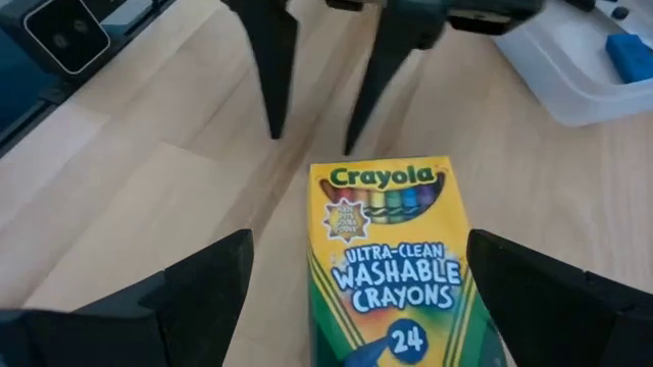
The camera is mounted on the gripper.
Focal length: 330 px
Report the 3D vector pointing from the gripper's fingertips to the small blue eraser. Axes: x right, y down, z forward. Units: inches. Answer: (7.4, -4.1, 4.2)
